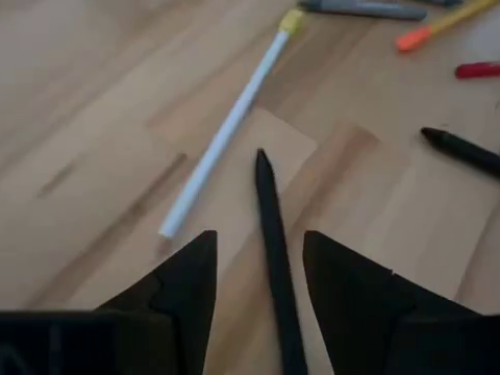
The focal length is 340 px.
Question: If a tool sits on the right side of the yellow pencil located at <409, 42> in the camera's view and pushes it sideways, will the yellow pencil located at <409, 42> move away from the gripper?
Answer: no

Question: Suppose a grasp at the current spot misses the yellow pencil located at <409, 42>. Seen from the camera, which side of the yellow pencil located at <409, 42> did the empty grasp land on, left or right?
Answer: left

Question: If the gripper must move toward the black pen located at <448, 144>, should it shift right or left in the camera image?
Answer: right

